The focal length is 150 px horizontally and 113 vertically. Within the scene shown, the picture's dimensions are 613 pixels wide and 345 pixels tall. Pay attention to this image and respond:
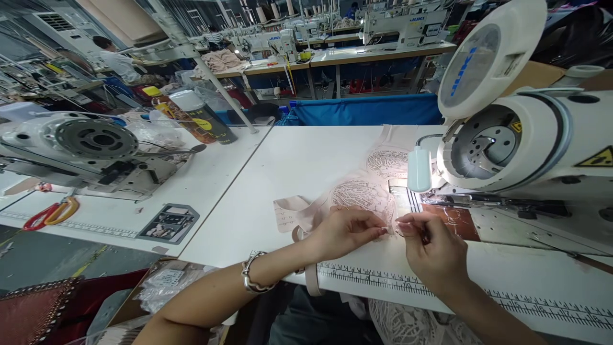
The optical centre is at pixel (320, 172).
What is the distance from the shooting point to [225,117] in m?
0.78

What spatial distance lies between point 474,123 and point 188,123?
2.194ft

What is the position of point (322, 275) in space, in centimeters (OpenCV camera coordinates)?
(0.3, 22.1, 24.3)

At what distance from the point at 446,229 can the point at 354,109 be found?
2.333 ft

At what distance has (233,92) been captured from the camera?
1999 mm

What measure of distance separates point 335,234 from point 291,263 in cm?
7.6

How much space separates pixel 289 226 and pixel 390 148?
0.37 m

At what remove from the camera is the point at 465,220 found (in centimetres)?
27.6

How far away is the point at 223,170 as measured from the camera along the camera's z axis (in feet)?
1.44

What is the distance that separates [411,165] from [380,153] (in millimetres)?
192

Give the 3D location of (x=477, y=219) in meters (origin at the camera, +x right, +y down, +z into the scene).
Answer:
(0.286, 0.113, 0.275)

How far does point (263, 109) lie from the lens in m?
0.71

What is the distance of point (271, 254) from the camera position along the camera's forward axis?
221mm

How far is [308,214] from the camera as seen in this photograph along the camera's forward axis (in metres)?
0.27

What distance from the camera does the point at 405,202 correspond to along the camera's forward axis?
0.31 metres

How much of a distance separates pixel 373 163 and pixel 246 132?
0.49m

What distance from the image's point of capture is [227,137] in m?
0.53

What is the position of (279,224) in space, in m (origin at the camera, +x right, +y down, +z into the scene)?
(-0.083, 0.139, 0.304)
